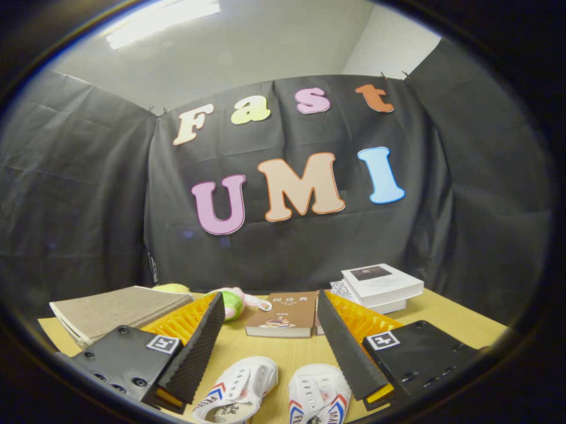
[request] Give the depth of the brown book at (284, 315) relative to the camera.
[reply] 46.1 cm
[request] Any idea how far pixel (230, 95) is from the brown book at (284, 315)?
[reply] 144.6 cm
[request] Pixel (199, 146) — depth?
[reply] 103.4 cm
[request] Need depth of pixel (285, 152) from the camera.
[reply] 96.2 cm
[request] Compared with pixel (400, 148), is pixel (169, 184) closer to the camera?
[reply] no
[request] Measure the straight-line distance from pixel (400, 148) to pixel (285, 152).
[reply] 64.1 cm
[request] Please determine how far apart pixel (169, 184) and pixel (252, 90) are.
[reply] 89.5 cm
